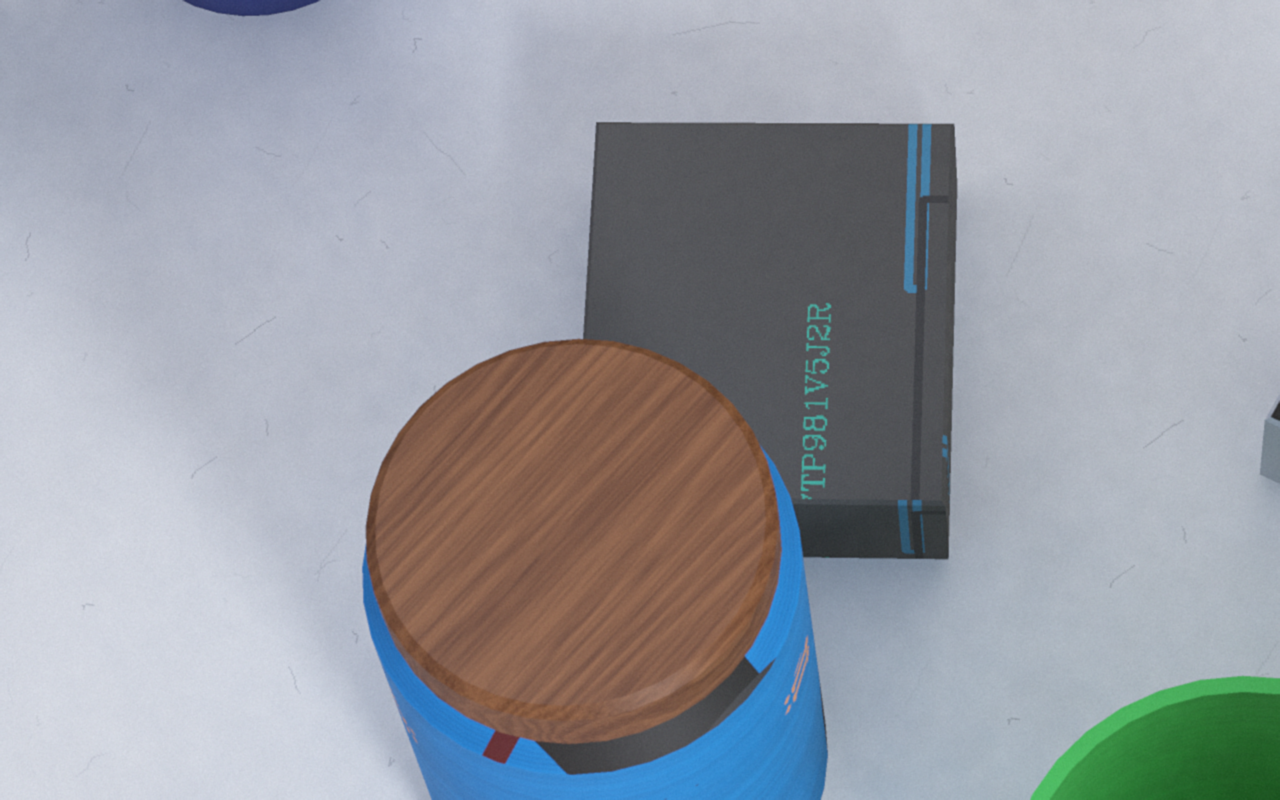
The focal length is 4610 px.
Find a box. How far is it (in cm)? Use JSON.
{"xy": [798, 303], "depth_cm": 90.8}
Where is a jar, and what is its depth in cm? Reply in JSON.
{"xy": [593, 587], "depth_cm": 78.6}
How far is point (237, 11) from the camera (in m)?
0.98
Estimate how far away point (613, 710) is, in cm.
77.8
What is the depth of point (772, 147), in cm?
92.3
